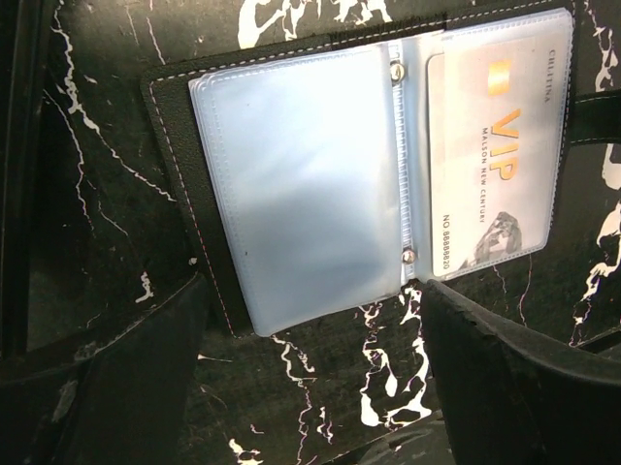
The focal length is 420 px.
the credit card @ (498, 79) real-world length - 3.6 in
the card holder @ (314, 131) depth value - 5.3 in
Euclidean the leather @ (163, 84)–the credit card @ (498, 79) - 4.4 in
distance from camera to the credit card @ (498, 79) - 5.7 in
